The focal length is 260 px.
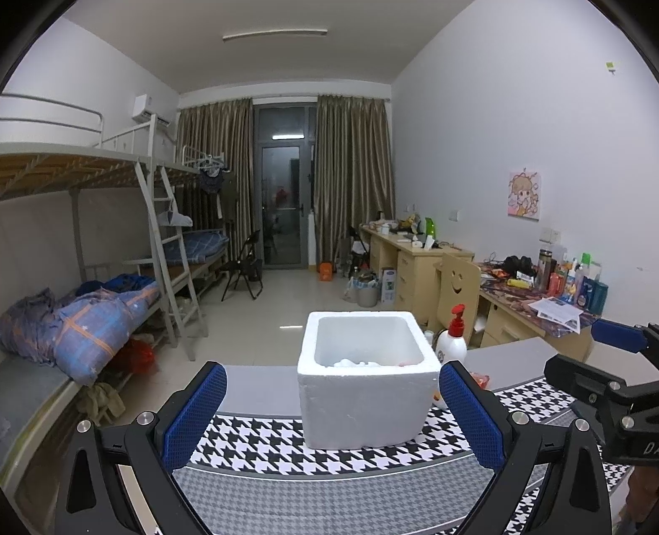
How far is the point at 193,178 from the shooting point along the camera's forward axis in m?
2.70

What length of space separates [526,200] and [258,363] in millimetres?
2138

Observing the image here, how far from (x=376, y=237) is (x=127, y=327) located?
2524mm

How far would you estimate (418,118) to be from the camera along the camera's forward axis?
264.7cm

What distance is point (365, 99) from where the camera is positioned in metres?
3.37

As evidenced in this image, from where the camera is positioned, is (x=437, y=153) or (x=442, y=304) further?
(x=437, y=153)

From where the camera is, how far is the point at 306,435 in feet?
1.03

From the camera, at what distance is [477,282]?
1039 millimetres

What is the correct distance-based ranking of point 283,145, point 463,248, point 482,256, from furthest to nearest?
point 283,145 > point 463,248 > point 482,256

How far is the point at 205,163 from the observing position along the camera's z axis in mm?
2686

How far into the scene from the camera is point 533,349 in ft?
1.77

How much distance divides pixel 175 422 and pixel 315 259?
13.034ft

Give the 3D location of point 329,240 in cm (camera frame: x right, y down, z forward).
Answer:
(0.6, -39.9, 380.7)

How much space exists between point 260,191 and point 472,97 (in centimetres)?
311.4

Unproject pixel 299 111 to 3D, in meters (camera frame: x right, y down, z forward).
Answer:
(-0.469, -2.436, 3.483)

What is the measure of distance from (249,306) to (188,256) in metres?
0.97

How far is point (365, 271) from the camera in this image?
2814 millimetres

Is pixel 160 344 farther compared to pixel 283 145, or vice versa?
pixel 283 145

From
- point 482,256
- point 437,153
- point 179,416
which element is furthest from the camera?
point 437,153

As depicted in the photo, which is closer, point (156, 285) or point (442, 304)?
point (442, 304)

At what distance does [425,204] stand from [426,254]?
3.943 feet

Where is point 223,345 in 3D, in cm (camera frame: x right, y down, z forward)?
(-86.5, 61.9, 189.6)

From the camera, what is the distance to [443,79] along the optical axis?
193.1 centimetres
